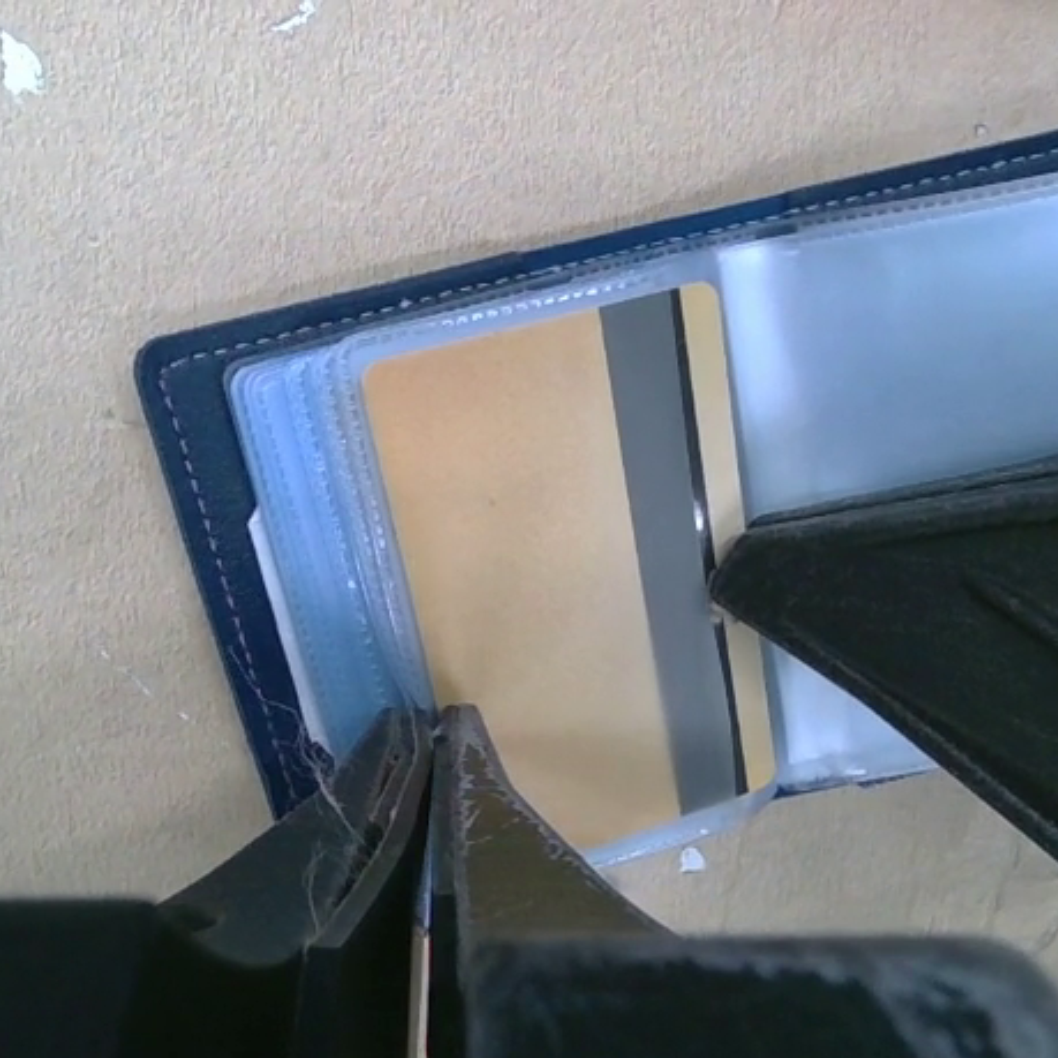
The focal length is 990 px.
the tan credit card seen at 554,542 aperture needed: 46mm
depth of the tan credit card seen at 554,542: 146mm
length estimate for the tan credit card seen at 554,542: 82mm
